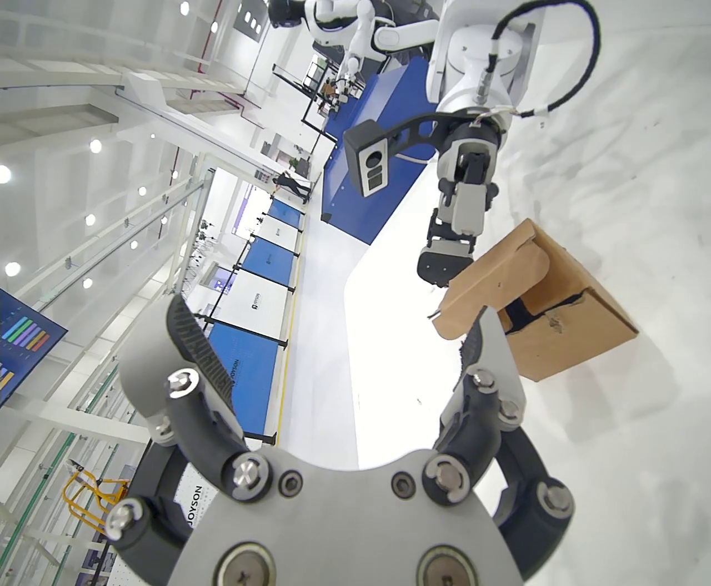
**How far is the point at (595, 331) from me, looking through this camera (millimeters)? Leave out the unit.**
173

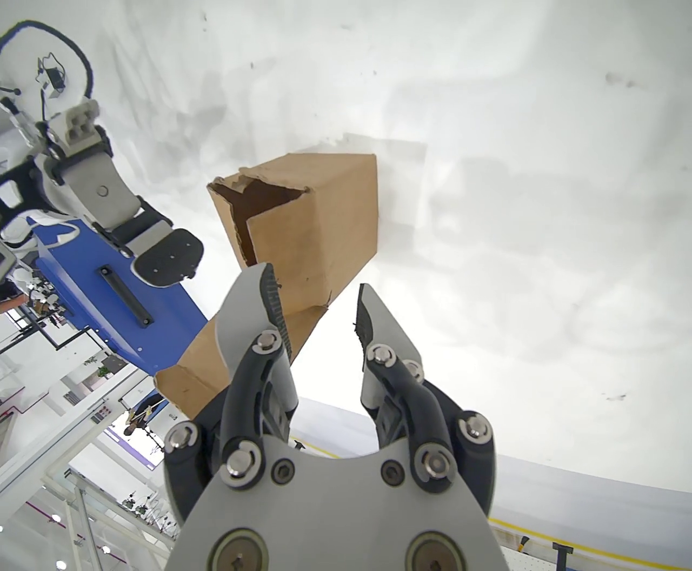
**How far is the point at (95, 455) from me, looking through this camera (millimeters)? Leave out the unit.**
5593

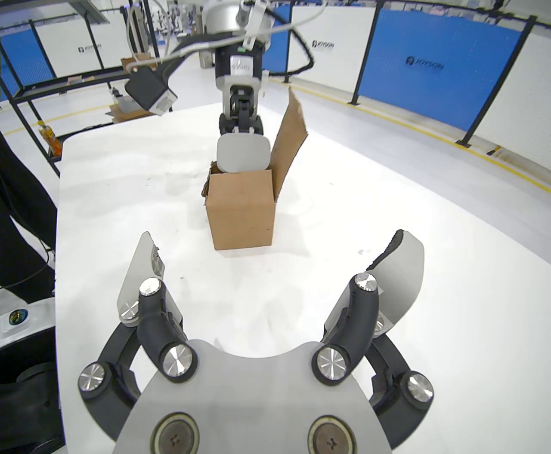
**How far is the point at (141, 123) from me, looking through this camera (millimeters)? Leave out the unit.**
590

